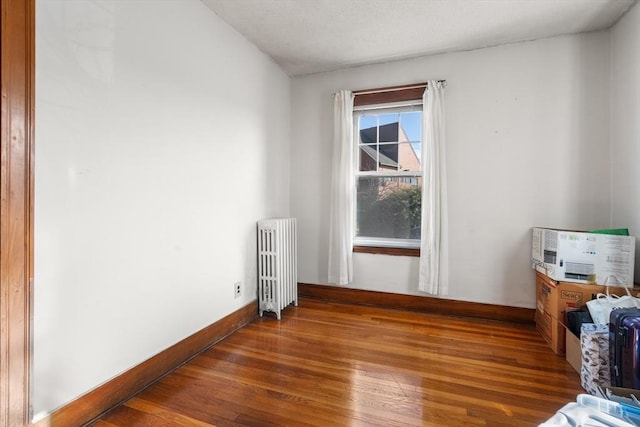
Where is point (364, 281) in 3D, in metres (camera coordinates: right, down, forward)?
(0.49, 0.74, 3.29)

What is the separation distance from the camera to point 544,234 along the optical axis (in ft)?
8.00

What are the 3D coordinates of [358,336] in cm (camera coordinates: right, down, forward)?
(32, 102, 251)

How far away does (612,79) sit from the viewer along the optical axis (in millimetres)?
2514

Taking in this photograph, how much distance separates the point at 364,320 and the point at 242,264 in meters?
1.26

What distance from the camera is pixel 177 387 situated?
1805 mm

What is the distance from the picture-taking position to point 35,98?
4.26 feet

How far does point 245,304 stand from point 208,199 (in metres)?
1.07

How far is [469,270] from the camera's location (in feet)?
9.65

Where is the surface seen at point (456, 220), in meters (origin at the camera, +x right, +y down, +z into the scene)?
(1.35, 0.07, 2.97)

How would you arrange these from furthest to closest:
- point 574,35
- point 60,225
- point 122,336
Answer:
point 574,35 → point 122,336 → point 60,225

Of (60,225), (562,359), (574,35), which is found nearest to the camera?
(60,225)

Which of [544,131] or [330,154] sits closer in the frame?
[544,131]

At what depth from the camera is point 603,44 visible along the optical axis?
8.36ft

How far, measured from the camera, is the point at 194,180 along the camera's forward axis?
2.18m

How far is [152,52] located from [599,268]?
130 inches

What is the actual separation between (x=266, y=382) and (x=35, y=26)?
6.95 feet

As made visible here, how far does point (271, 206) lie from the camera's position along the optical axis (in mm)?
3221

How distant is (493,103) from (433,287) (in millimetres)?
1838

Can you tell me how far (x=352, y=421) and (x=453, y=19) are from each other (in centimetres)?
288

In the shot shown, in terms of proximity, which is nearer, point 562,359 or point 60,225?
point 60,225

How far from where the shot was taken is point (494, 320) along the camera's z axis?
2.85 m

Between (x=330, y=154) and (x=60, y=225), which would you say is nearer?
(x=60, y=225)
